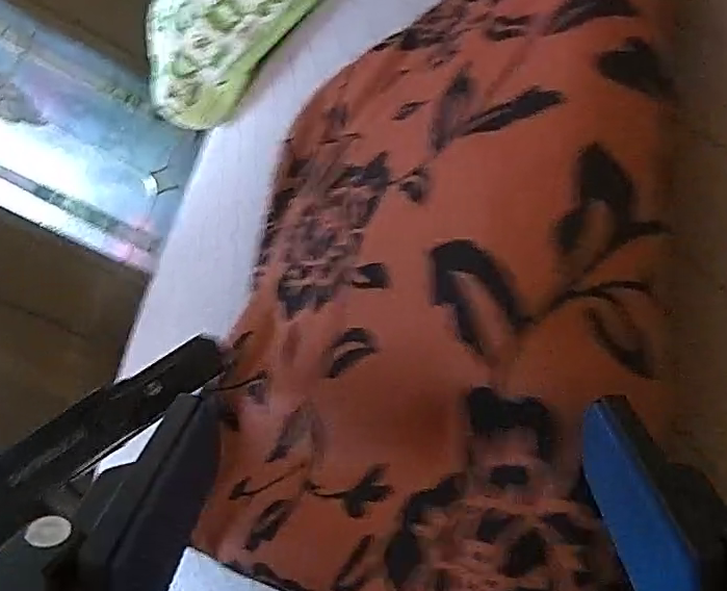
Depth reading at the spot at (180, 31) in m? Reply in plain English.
Looks like 0.67 metres.

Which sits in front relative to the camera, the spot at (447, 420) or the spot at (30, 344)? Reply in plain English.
The spot at (447, 420) is in front.

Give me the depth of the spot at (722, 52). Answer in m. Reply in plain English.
Maybe 0.19 metres.

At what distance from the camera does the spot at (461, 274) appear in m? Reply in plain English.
It's roughly 0.17 metres from the lens.

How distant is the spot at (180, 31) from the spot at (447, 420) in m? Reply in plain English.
Somewhere around 0.65 metres.

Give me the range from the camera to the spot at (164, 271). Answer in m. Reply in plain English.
The spot at (164, 271) sits about 0.76 metres away.

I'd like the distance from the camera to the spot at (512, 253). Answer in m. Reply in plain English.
Its depth is about 0.16 metres.

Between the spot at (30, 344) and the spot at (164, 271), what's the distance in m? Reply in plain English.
Somewhere around 0.42 metres.

